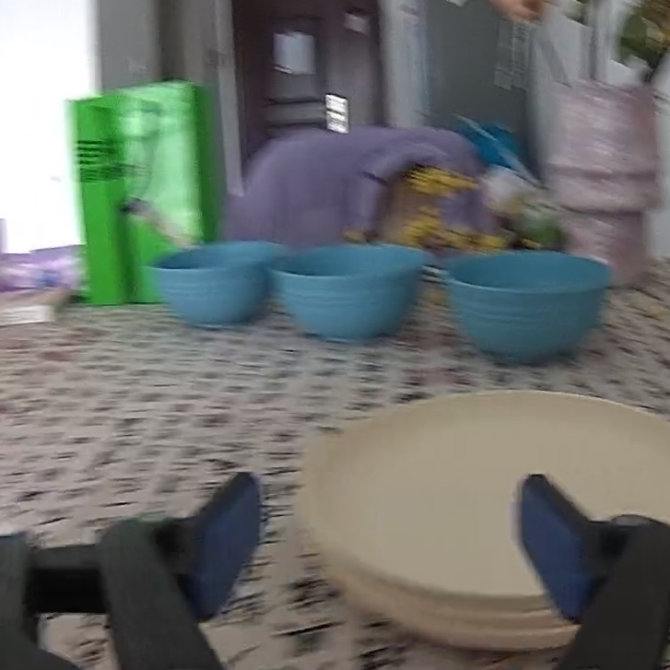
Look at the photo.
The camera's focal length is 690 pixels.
Question: For the flower vase at pixel <607, 128> to come late in a sideways sweep across the picture, which side should the sweep start on, left or right?
1: left
2: right
Answer: 1

Question: Hit the flower vase at pixel <607, 128> sideways toward the farthest side edge of the frame. Which way is that, right or left?
1: left
2: right
Answer: 1

Question: If the robot grabbed at the view's centre and missed the large blue bowl at pixel <525, 307>, on which side of the large blue bowl at pixel <525, 307> did that attempt land, right or left?
1: left
2: right
Answer: 1

